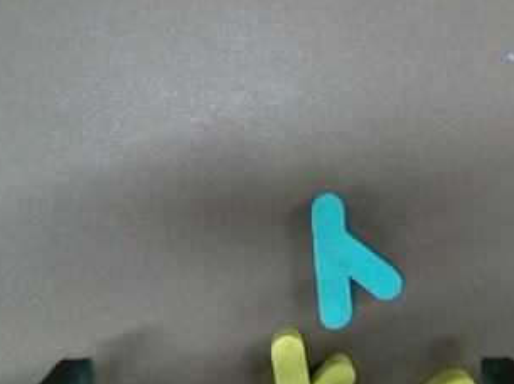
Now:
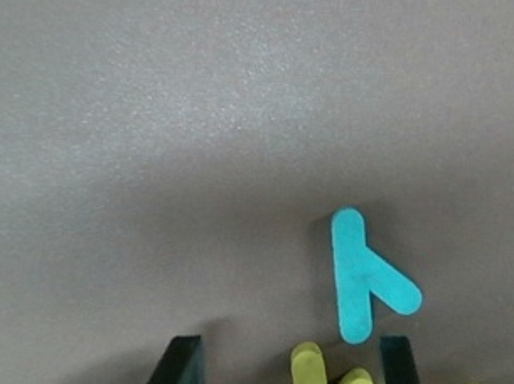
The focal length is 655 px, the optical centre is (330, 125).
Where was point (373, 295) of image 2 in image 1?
[352, 280]
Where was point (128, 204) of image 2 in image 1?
[108, 190]
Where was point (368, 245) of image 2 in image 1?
[347, 230]
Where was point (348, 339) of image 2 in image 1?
[327, 324]
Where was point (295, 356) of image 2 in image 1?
[275, 341]
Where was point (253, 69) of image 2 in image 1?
[233, 55]
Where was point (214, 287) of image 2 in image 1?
[194, 273]
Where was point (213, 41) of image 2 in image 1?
[192, 26]
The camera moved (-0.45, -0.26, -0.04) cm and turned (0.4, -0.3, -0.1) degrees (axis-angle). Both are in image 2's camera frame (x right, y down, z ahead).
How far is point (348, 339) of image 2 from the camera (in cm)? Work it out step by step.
In image 1: (327, 324)
Lens distortion: small
With the camera's turn undone = (327, 324) rotated by (-0.4, 0.3, 0.1) degrees = (330, 329)
Disparity in x = 330 - 348 = -18 px
Pixels from centre = 330 - 330 = 0 px
Depth = (focal length · move right - pixels from centre · move ahead) / disparity = (655 · (-0.45) - 0 · (-0.04)) / (-18) = (-294.75 - 0) / (-18) = -294.75 / (-18) = 16.4 cm
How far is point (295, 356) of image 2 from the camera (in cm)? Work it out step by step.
In image 1: (275, 341)
Lens distortion: small
With the camera's turn undone = (275, 341) rotated by (-0.4, 0.3, 0.1) degrees = (278, 346)
Disparity in x = 278 - 295 = -17 px
Pixels from centre = 278 - 330 = -52 px
Depth = (focal length · move right - pixels from centre · move ahead) / disparity = (655 · (-0.45) - (-52) · (-0.04)) / (-17) = (-294.75 - 2.08) / (-17) = -296.83 / (-17) = 17.5 cm
